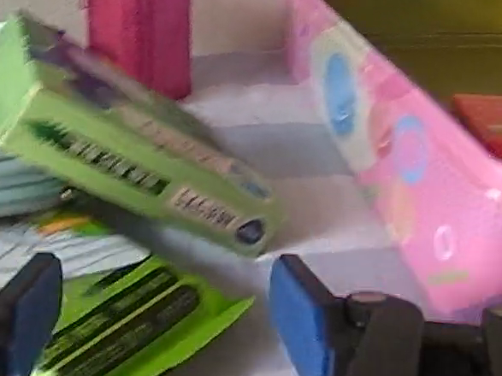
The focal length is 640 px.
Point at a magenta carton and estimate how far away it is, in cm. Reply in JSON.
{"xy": [138, 14], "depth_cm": 36.3}
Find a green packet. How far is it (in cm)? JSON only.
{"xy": [130, 339], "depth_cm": 19.3}
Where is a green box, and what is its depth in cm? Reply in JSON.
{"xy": [121, 138], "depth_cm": 21.8}
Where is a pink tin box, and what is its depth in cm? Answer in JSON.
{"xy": [454, 202], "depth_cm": 21.1}
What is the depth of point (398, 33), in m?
0.477
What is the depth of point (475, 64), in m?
0.448
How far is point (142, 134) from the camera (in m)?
0.228
